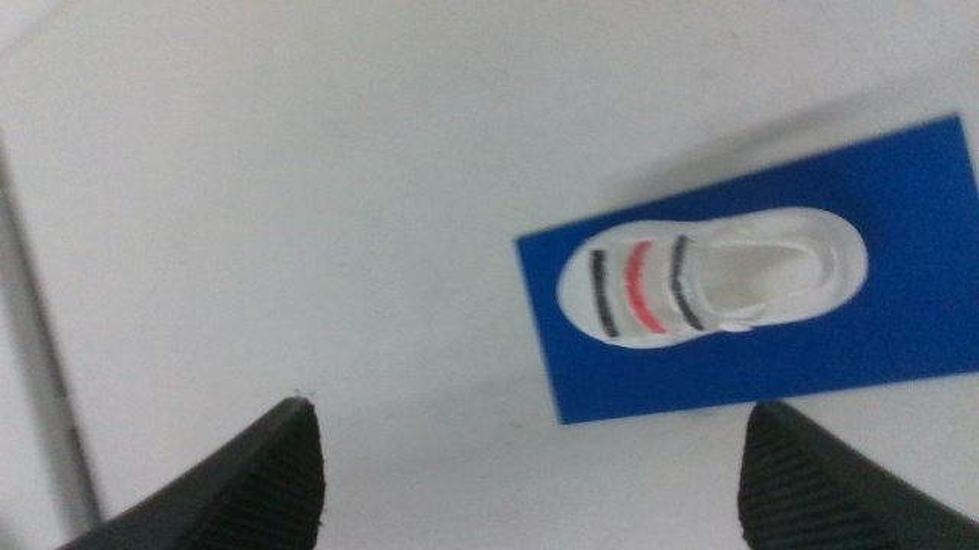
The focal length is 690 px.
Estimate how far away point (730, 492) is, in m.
0.334
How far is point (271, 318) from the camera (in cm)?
47.4
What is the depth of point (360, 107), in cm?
42.1
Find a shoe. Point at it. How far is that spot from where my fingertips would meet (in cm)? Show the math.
Where the fingertips would meet: pixel (528, 457), depth: about 11.9 cm
Shoe: pixel (667, 283), depth: about 31.7 cm
Forward = object depth - fingertip depth = 31.7 - 11.9 = 19.8 cm
Right of the fingertips: about 7.5 cm
Down from the fingertips: about -2.7 cm
Total distance = sqrt(forward^2 + right^2 + down^2) = sqrt(19.8^2 + 7.5^2 + (-2.7)^2) = 21.3 cm
